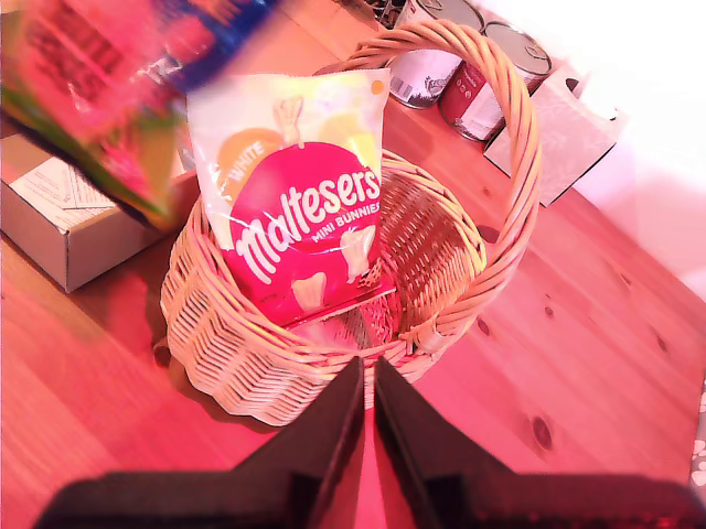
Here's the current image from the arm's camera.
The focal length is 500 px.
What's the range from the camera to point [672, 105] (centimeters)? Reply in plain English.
61.3 cm, roughly.

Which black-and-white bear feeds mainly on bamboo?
The giant panda

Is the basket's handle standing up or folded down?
Standing up

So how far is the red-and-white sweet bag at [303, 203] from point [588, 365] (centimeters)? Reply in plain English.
My estimate is 39.1 cm.

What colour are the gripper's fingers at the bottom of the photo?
Black

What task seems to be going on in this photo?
Packets of sweets seem to be being put into or taken out of a wicker basket.

